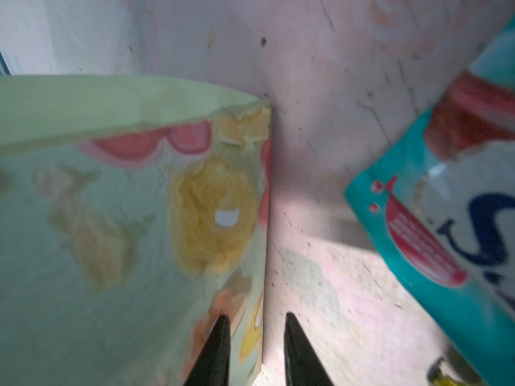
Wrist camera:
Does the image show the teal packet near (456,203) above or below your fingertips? above
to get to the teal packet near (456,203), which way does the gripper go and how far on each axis right 55 mm, then up 60 mm, then back 10 mm
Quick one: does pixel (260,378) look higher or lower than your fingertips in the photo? lower
